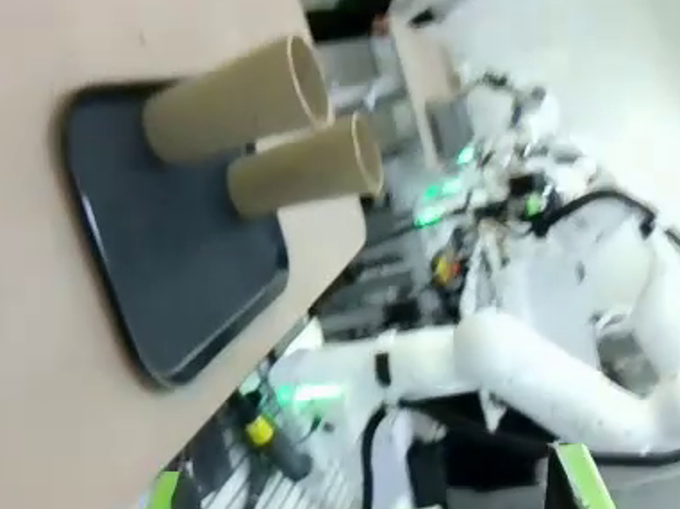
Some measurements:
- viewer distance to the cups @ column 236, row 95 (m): 0.535
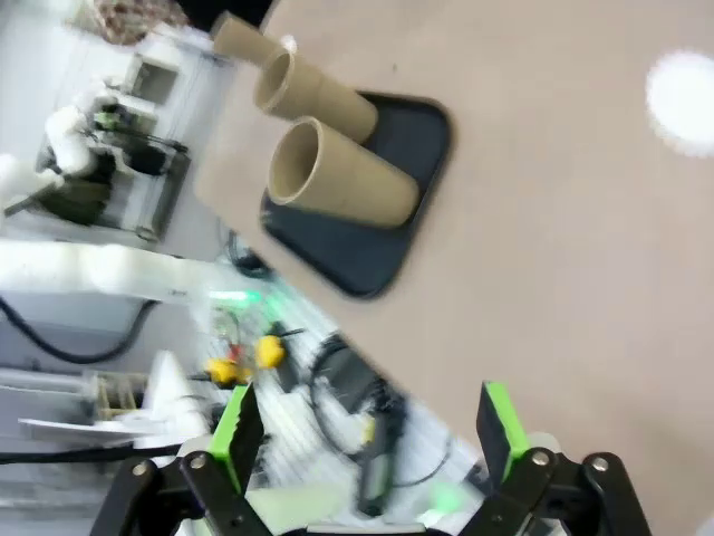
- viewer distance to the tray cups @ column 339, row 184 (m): 0.374
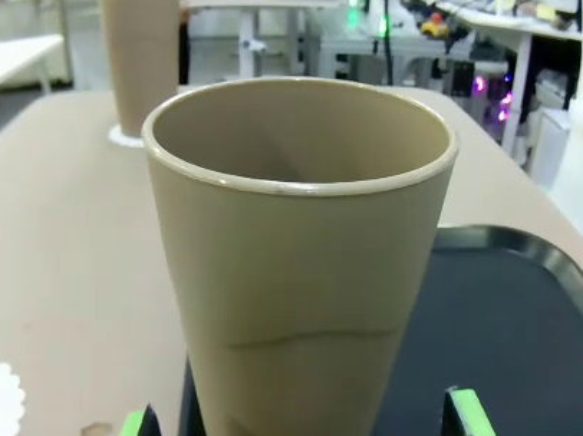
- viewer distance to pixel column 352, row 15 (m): 2.241
